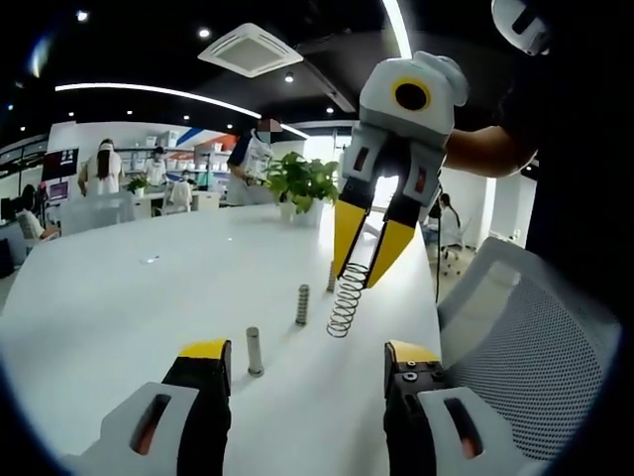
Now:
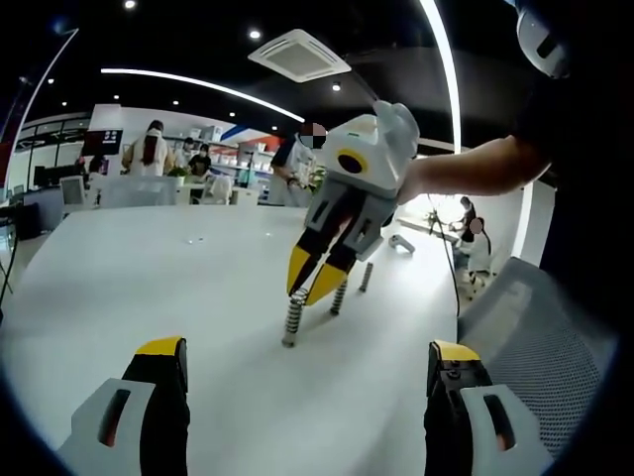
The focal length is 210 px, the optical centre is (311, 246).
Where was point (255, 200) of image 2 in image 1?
[216, 203]
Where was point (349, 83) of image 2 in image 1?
[302, 73]
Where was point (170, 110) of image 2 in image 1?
[125, 120]
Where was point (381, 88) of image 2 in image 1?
[335, 76]
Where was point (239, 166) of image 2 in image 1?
[197, 169]
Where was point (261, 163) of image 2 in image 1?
[218, 163]
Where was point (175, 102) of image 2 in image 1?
[129, 112]
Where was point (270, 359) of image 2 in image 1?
[238, 389]
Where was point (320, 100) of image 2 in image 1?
[273, 94]
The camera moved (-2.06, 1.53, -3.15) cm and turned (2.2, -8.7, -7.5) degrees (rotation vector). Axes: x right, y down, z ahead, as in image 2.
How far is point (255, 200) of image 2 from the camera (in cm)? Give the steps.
In image 1: (216, 203)
Lens distortion: too large to triangulate
Estimated depth ≈ 316.8 cm
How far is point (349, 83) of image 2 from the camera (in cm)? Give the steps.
In image 1: (302, 73)
Lens distortion: too large to triangulate
Estimated depth ≈ 280.9 cm
